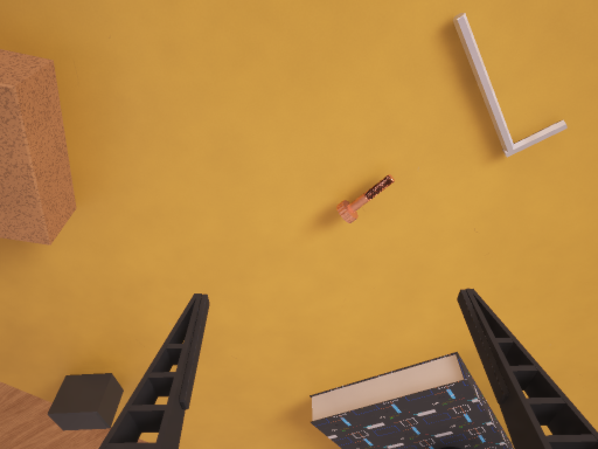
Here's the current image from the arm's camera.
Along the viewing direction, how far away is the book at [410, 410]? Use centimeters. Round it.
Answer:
It's roughly 37 centimeters from the lens.
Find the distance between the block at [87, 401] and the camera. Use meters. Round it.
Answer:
About 0.36 meters from the camera.
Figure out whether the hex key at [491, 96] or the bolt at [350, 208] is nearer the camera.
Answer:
The hex key, it seems.
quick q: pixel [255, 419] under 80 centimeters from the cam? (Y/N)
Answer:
Y
